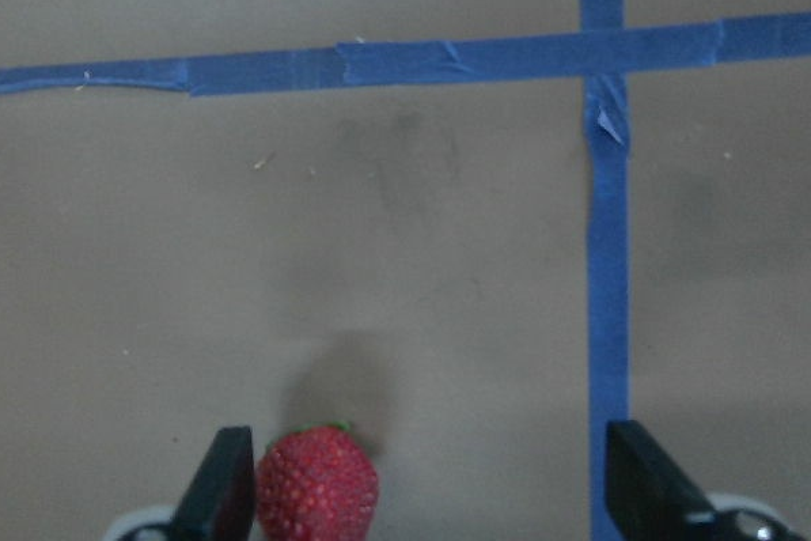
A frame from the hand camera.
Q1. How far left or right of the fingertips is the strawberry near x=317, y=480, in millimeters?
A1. 26 mm to the left

